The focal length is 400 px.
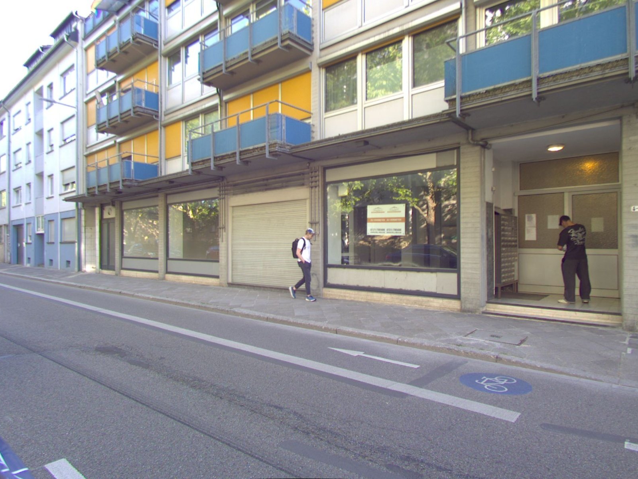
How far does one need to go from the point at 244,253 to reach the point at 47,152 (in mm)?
20063

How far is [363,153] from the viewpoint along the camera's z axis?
9.59m

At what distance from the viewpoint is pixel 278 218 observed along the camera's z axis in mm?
11576

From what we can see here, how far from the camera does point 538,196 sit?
373 inches

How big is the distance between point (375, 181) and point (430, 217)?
10.5m

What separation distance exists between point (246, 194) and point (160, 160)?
535 cm

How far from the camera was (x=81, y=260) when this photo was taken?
816 inches

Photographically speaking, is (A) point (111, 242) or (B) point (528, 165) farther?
(A) point (111, 242)

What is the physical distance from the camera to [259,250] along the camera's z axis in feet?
39.6

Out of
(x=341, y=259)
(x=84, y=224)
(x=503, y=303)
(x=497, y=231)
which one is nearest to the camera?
(x=503, y=303)

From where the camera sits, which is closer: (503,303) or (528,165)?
(503,303)

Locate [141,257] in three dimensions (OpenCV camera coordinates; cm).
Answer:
(-854, 82, 1881)

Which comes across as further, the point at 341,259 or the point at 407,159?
the point at 341,259

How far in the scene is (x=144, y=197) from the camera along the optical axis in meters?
16.5

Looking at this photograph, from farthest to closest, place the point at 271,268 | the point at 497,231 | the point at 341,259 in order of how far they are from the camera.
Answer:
the point at 271,268 > the point at 341,259 > the point at 497,231

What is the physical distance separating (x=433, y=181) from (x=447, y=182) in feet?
1.38

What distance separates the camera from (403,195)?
48.2 ft

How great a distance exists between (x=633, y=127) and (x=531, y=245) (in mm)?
3681

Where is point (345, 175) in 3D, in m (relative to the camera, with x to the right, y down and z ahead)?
(0.66, -1.58, 10.05)

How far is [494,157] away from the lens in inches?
336

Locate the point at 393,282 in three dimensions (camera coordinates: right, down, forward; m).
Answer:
(1.69, 0.97, 9.20)

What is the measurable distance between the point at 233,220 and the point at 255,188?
4.74ft

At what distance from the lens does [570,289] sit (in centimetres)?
791
